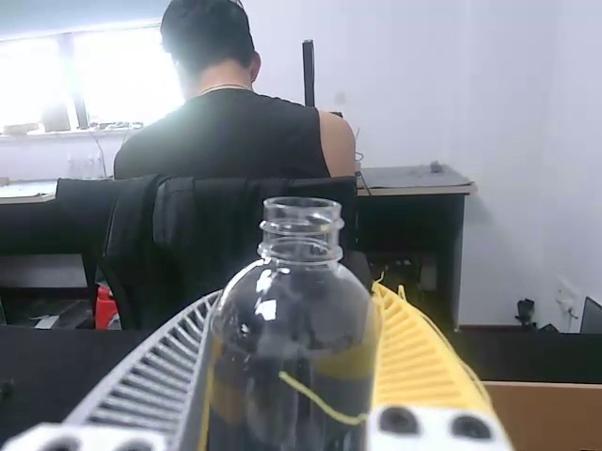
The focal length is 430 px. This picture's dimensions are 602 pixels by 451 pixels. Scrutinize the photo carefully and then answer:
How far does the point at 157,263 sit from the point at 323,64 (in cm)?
164.1

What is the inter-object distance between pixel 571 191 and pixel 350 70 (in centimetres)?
109.1

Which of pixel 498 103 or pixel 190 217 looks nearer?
pixel 190 217

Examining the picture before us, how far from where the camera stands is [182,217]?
654mm

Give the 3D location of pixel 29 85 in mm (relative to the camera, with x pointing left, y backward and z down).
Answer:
(1386, -2273, -718)

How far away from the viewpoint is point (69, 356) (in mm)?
503

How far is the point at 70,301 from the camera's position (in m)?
2.208

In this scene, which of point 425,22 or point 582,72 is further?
point 425,22

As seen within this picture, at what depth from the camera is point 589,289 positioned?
1302mm

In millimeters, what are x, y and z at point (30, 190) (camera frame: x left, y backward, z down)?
(1246, -2053, -147)

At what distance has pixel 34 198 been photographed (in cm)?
193.5

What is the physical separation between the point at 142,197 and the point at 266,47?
160.9cm

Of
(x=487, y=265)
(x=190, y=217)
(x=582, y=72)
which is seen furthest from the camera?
(x=487, y=265)

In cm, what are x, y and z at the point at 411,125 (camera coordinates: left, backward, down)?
(-58.2, -205.6, -46.0)

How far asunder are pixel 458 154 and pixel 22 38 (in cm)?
224.6

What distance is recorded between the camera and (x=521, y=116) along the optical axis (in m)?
1.674

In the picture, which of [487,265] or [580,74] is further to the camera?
[487,265]

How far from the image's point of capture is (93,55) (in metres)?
2.192

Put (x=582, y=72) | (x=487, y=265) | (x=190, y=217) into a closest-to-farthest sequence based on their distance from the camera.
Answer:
(x=190, y=217), (x=582, y=72), (x=487, y=265)

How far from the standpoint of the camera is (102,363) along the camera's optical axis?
1.595ft

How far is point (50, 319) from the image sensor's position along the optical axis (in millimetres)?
2015

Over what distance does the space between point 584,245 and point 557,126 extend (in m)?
0.462

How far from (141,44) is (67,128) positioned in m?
0.614
